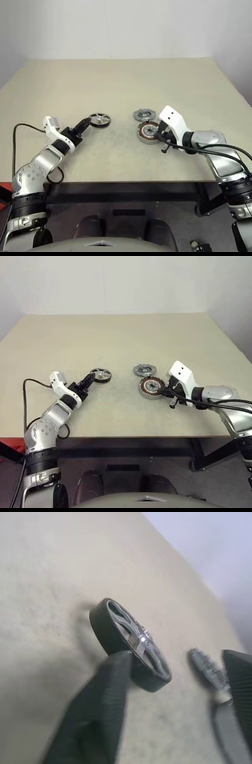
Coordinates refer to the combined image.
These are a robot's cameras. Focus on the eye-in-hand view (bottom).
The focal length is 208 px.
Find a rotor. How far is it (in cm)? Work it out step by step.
Pixel: (127, 642)
Edge pixels: (95, 608), (166, 683)
Size in pixels = sqrt((166 - 95)^2 + (683 - 608)^2) = 103 px
True size ≈ 7.4 cm
Distance = focal length * true size / size in pixels = 208 * 7.4 / 103 = 14.9 cm
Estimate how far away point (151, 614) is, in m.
0.242
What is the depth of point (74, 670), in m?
0.116
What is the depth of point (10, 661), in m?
0.092
